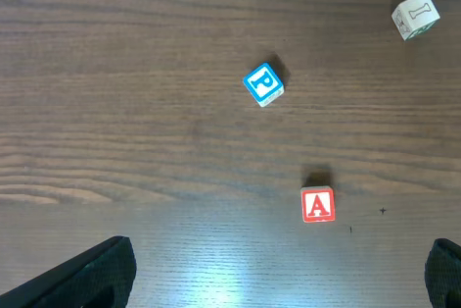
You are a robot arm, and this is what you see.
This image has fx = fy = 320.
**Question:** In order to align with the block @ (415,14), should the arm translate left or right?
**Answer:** right

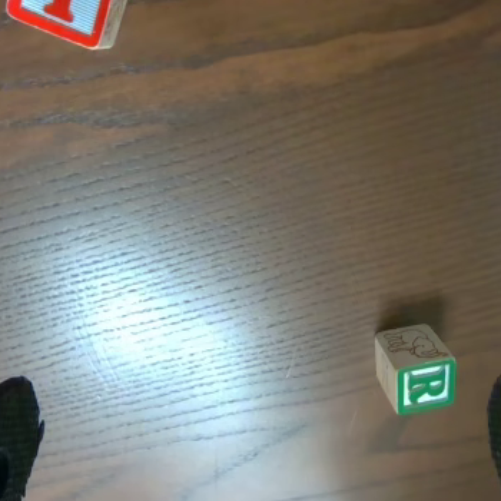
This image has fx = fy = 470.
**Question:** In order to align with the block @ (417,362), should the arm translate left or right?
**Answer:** right

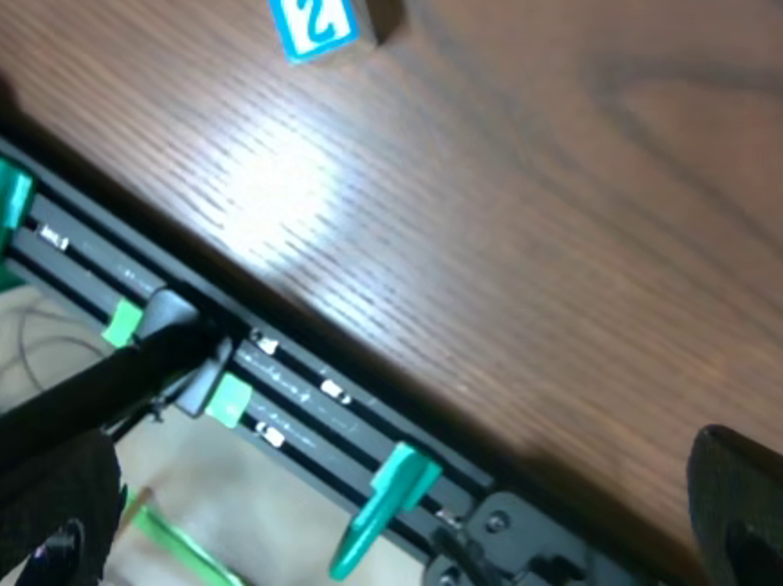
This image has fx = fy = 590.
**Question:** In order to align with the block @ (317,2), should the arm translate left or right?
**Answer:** left

